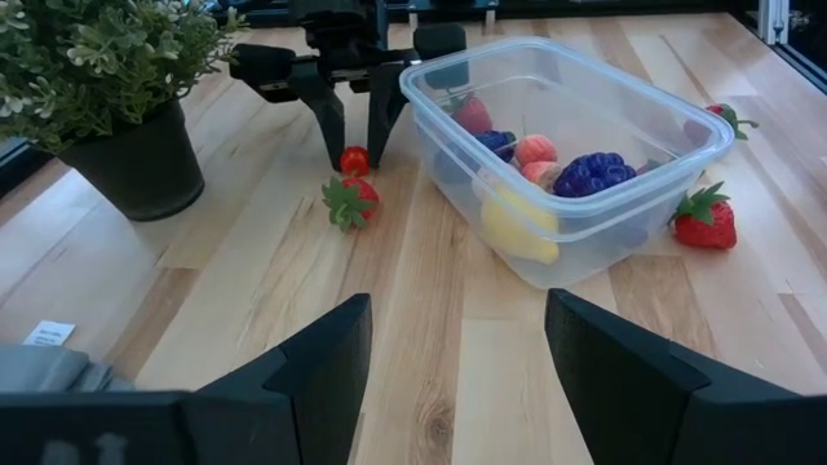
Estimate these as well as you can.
Query: What move in the plane perpendicular to the gripper's axis makes the tool tip face the tupperware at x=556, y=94 head-on?
Result: 9.1cm to the right, then 4.9cm up
Query: How far are the fingers' ends from the strawberry at x=704, y=217?
Result: ~21.7cm
Query: Lateral offset direction of the pink fruit at x=535, y=149 relative to the TCP: left or right?
Result: right
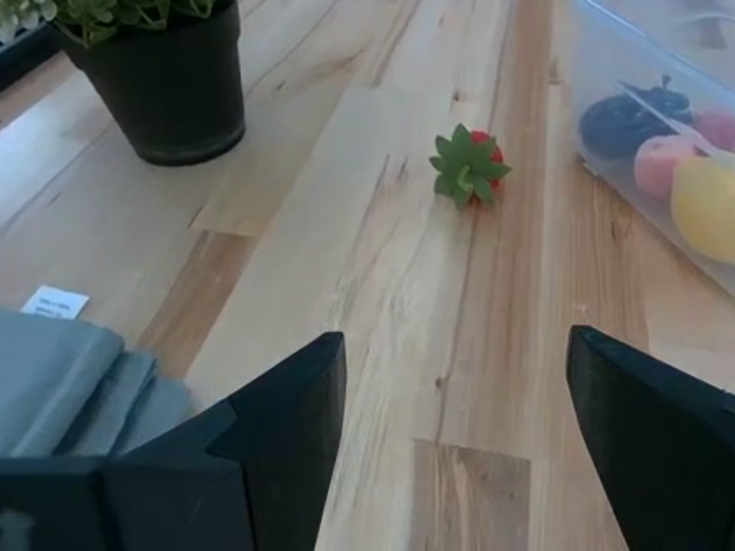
Query: What move in the plane perpendicular to the gripper's axis makes the tool tip face the red toy strawberry at x=470, y=165 head-on?
Result: 2.1cm to the right, then 1.0cm up
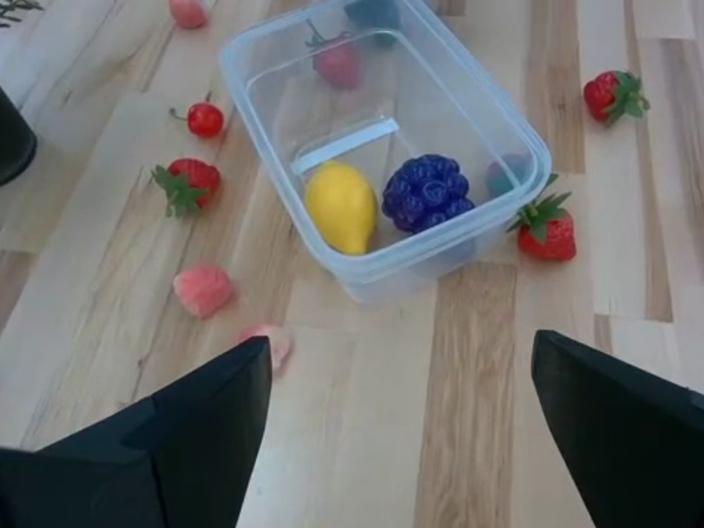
Query: What move in the plane perpendicular to the gripper's axis makes the tool tip face the lemon head-on?
Result: 2.0cm to the left, then 0.4cm up
